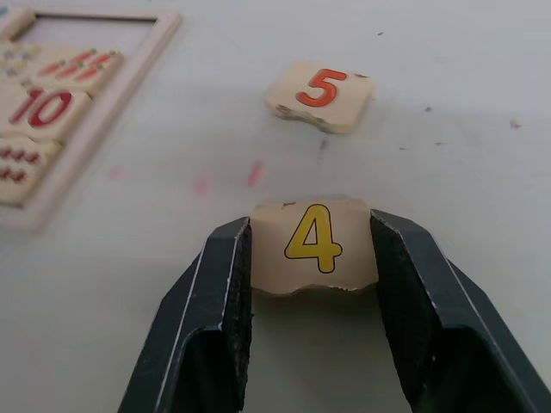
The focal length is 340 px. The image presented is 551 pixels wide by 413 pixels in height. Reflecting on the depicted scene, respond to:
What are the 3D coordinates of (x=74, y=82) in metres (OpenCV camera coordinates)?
(-0.089, -0.055, 0.147)

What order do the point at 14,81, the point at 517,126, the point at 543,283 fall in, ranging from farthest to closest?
the point at 14,81
the point at 517,126
the point at 543,283

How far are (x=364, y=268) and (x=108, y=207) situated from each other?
0.288 feet

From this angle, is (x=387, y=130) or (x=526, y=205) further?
(x=387, y=130)

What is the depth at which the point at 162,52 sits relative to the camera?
0.522 feet

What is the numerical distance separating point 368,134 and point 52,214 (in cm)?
11.5

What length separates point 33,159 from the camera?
0.126 m

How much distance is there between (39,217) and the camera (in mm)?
116

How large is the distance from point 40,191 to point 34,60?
0.081 metres

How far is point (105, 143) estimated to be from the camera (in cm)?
13.3

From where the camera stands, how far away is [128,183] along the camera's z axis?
0.397 ft

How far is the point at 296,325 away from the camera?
91 mm

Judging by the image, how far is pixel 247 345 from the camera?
3.17 inches

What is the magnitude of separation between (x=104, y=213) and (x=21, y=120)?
0.064 meters

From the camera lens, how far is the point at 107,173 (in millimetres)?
125

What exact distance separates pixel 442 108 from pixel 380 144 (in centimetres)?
2.9

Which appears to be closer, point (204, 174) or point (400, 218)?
point (400, 218)

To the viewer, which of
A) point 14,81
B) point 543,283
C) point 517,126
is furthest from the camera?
point 14,81

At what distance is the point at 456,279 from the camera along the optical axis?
6.4 cm

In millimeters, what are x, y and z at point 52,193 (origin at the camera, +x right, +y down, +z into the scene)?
(-80, -5, 121)

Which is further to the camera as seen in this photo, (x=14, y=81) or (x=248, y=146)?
(x=14, y=81)

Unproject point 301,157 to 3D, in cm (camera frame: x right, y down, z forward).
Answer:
(0.9, -1.7, 11.9)

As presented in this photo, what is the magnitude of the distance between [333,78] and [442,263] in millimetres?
89
